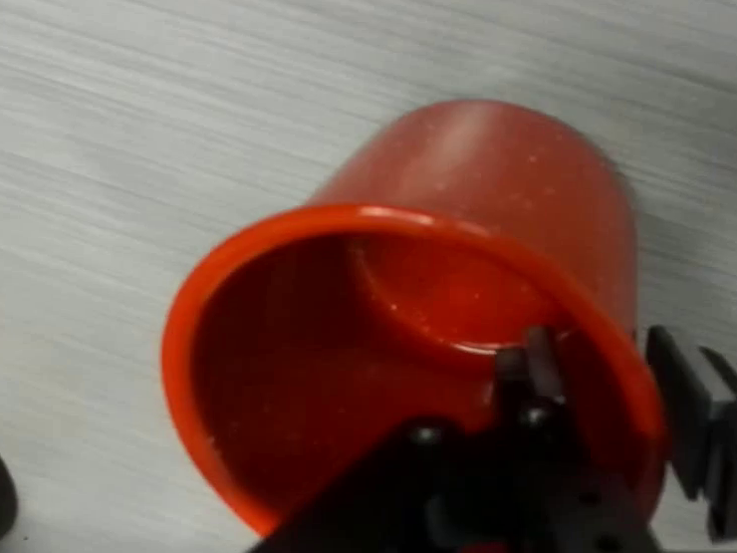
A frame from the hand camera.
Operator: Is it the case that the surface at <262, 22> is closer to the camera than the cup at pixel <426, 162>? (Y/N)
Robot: N.
